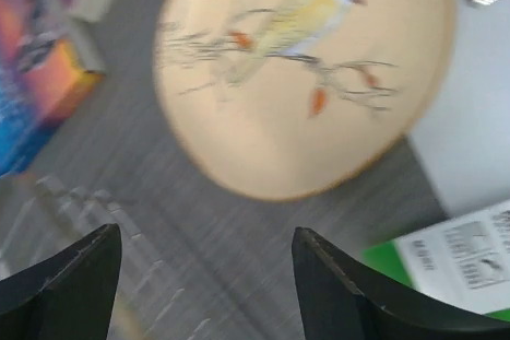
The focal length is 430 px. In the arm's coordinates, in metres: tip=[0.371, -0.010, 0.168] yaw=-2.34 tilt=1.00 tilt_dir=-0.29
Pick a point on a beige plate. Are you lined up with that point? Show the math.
Beige plate: pixel (297, 58)
Going straight down, the gripper lands at: (350, 209)
Gap right in the image ≈ -0.034 m
Gap up in the image ≈ 0.101 m
Image right, in the arm's axes = (cos(yaw), sin(yaw)) = (cos(-2.34), sin(-2.34)) = (-0.696, -0.718)
Image up, in the arm's axes = (-sin(yaw), cos(yaw)) = (0.718, -0.696)
Move = gap right * image right + gap up * image up = -0.034 * (-0.696, -0.718) + 0.101 * (0.718, -0.696) = (0.096, -0.046) m
Target = tip + move = (0.371, -0.010) + (0.096, -0.046) = (0.467, -0.056) m
Length of the move = sqrt(0.096^2 + (-0.046)^2) = 0.106 m
Lined up (within 0.02 m)? 0.106 >= 0.02, so no
